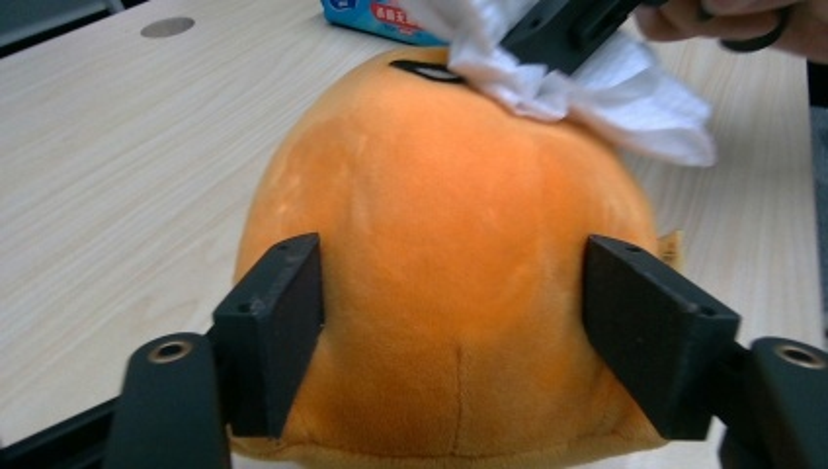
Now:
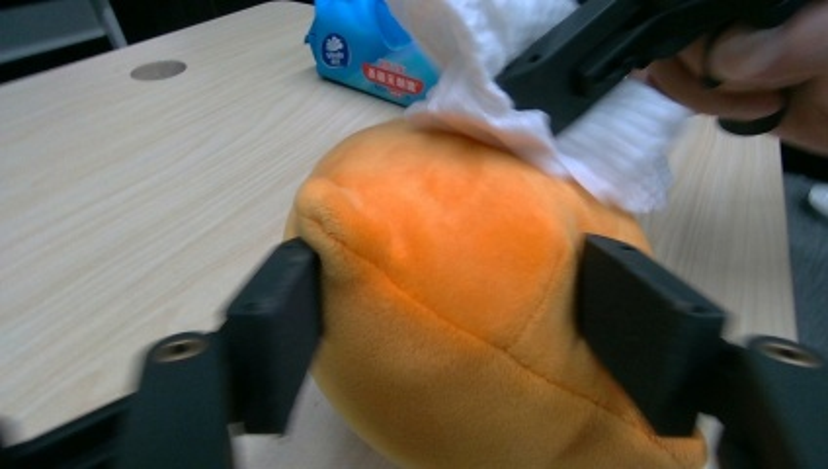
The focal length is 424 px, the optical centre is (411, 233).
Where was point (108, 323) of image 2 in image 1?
[151, 256]
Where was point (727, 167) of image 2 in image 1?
[749, 83]
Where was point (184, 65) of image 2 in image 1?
[192, 21]
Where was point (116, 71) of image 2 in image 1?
[125, 31]
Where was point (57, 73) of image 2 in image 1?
[70, 36]
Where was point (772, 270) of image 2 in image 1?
[794, 178]
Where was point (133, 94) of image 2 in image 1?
[146, 52]
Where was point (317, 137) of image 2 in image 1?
[330, 80]
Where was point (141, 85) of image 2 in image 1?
[152, 42]
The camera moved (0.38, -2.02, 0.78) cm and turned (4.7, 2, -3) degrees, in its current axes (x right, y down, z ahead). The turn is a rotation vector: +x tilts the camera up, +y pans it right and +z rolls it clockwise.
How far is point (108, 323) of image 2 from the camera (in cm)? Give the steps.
Match in image 1: (151, 256)
Lens distortion: small
With the camera's turn undone = (151, 256) rotated by (-4.7, -2, 3) degrees = (127, 278)
Disparity in y = 278 - 323 = -45 px
Pixels from centre = 278 - 233 = 45 px
Depth = (focal length × move down - pixels from centre × move ahead) / disparity = (424 × (-2.02) - 45 × 0.78) / (-45) = (-856.48 - 35.1) / (-45) = -891.58 / (-45) = 19.8 cm
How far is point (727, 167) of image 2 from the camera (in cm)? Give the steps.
Match in image 1: (749, 83)
Lens distortion: small
With the camera's turn undone = (749, 83) rotated by (-4.7, -2, 3) degrees = (724, 141)
Disparity in y = 141 - 167 = -26 px
Pixels from centre = 141 - 233 = -92 px
Depth = (focal length × move down - pixels from centre × move ahead) / disparity = (424 × (-2.02) - (-92) × 0.78) / (-26) = (-856.48 - (-71.76)) / (-26) = -784.72 / (-26) = 30.2 cm
